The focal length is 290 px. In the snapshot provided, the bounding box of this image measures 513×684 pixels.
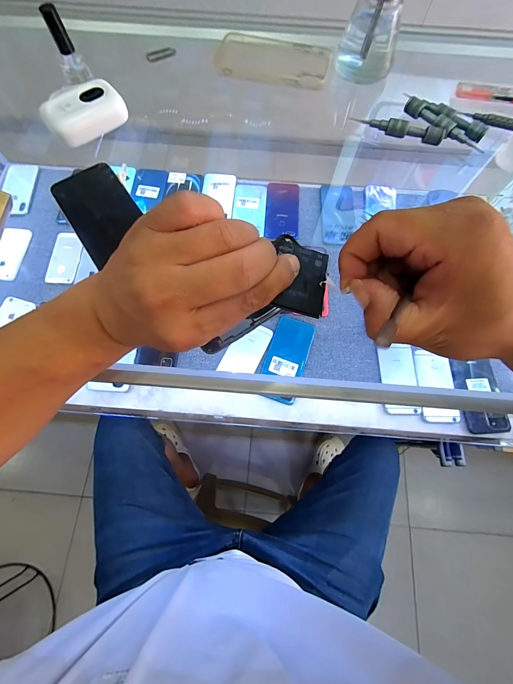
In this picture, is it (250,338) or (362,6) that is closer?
(362,6)

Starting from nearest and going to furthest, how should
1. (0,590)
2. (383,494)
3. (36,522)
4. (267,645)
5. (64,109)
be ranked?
(267,645) < (64,109) < (383,494) < (0,590) < (36,522)

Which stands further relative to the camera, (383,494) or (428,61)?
(428,61)

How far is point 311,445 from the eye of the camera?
3.602ft

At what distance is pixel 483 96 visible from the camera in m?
0.38

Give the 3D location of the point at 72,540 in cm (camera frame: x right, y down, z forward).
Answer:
(-64.5, 69.4, 100.9)

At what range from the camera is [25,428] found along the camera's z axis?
0.22m

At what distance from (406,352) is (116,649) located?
554 mm

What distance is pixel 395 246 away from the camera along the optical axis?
15.8cm

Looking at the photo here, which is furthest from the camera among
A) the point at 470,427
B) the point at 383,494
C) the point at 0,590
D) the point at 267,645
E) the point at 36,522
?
the point at 36,522

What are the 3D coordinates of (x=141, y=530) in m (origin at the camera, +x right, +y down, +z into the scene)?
(-0.206, 0.338, 0.518)

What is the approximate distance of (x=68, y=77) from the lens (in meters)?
0.36

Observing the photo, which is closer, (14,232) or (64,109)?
(64,109)

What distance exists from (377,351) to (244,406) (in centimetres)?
27.2

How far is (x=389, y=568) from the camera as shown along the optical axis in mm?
989

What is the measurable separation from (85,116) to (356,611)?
80.9cm

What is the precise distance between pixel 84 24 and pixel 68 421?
112.5 centimetres

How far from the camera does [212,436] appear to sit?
1.08 meters

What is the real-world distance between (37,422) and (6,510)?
1156mm

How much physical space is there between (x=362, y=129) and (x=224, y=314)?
1.66m

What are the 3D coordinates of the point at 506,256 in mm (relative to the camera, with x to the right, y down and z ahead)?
(121, -41, 139)

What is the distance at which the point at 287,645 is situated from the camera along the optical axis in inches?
10.31

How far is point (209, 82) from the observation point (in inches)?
28.94
